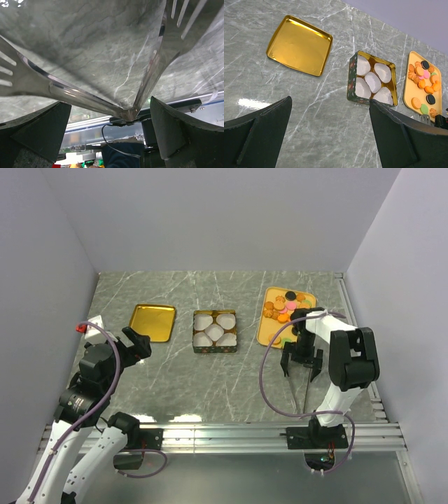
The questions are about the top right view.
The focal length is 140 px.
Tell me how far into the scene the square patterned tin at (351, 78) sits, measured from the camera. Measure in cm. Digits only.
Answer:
44.9
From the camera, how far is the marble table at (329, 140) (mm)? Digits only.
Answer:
388
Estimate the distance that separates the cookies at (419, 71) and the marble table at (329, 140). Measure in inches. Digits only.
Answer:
20.6
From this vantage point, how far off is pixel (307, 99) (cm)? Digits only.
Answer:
40.1
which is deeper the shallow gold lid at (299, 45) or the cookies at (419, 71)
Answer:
cookies
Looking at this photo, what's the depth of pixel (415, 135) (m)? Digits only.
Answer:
0.063
